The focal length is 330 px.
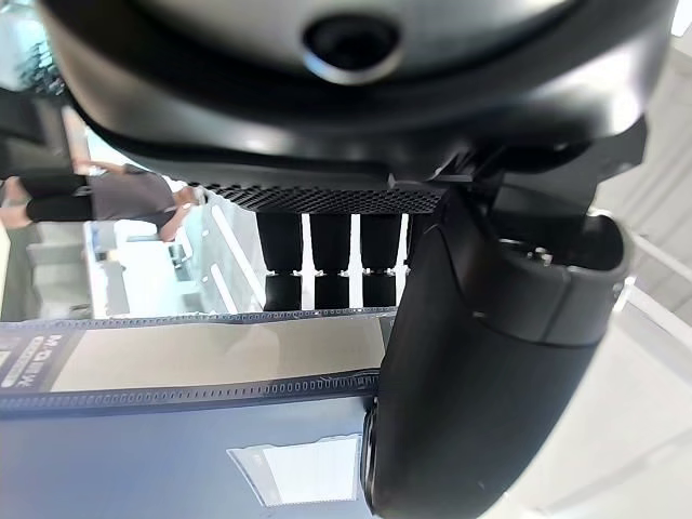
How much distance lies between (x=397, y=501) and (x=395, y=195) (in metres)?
0.078

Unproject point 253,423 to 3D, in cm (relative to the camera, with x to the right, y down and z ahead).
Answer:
(-3.1, 4.3, 9.4)

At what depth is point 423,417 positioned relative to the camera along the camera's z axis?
67mm

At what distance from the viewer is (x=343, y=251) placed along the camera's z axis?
142mm

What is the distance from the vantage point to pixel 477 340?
54 mm

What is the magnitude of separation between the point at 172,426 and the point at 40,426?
0.038m

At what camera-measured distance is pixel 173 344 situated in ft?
0.352

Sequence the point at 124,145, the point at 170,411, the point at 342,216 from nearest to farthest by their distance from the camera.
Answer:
the point at 124,145 < the point at 170,411 < the point at 342,216

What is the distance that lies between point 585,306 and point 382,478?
0.211 feet

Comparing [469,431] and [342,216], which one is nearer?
[469,431]

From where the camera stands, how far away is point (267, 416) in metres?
0.092

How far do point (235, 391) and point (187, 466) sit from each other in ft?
0.105

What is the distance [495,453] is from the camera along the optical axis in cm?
6.7

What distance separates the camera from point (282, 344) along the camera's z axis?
0.347ft

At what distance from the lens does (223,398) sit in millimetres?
94

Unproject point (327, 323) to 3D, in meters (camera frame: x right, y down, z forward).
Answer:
(-0.012, 0.018, 0.111)

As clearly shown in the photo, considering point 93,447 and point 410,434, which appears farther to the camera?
point 93,447
